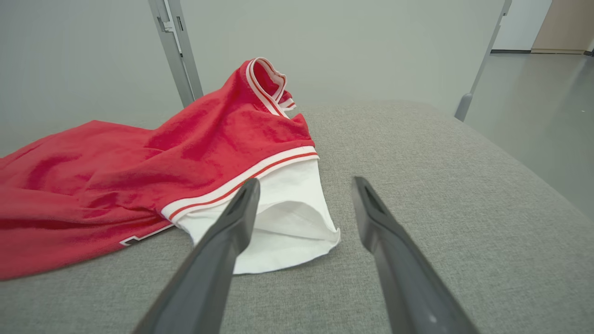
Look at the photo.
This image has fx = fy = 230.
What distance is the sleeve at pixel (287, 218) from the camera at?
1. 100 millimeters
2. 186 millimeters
2
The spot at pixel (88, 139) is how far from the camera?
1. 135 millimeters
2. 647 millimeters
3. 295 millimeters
3
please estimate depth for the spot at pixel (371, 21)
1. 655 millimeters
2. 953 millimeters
1
